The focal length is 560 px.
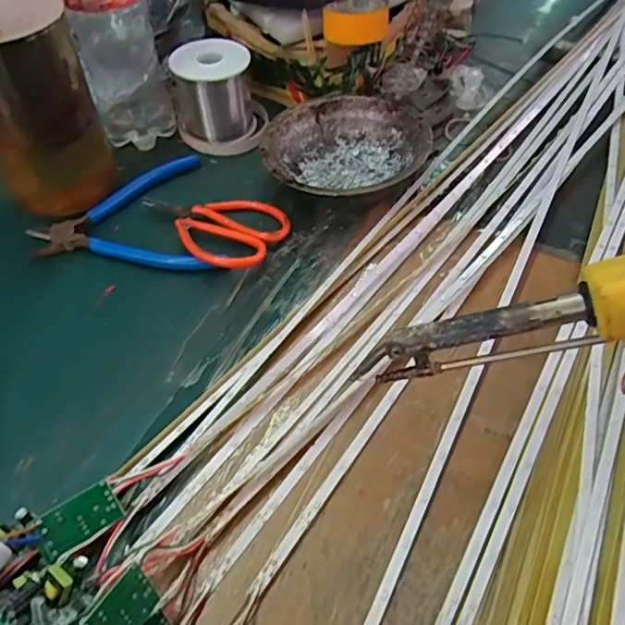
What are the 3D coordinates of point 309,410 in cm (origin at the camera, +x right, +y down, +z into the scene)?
(-0.2, 5.5, 31.5)

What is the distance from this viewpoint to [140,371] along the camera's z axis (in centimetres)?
34.2

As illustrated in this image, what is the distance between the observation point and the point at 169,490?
29.4 cm

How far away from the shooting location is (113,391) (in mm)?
336

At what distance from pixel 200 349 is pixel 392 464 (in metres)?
0.14

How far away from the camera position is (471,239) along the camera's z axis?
413 mm

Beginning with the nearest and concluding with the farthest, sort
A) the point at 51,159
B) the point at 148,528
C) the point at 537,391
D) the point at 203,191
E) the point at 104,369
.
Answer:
the point at 148,528
the point at 537,391
the point at 104,369
the point at 51,159
the point at 203,191

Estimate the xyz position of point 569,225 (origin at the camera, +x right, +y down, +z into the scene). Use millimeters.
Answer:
(194, -66, 420)

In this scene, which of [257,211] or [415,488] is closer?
[415,488]

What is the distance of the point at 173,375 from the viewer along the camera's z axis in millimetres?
337

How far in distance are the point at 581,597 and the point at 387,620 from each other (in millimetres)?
84

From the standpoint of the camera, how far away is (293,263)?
0.40 meters

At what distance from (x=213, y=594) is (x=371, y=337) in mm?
168

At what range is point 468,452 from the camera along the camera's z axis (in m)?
0.30

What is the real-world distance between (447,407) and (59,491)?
0.21m

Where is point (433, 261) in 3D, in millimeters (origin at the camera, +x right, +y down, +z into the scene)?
(84, -36, 387)

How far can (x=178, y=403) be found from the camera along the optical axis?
0.33 metres

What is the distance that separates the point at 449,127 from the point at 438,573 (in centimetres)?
38.3

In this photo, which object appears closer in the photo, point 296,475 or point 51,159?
point 296,475

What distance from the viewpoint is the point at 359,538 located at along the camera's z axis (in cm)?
27.3

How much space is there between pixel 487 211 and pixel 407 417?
7.47 inches

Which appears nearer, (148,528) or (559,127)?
(148,528)

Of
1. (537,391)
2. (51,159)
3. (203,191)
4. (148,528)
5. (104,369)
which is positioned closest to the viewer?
(148,528)
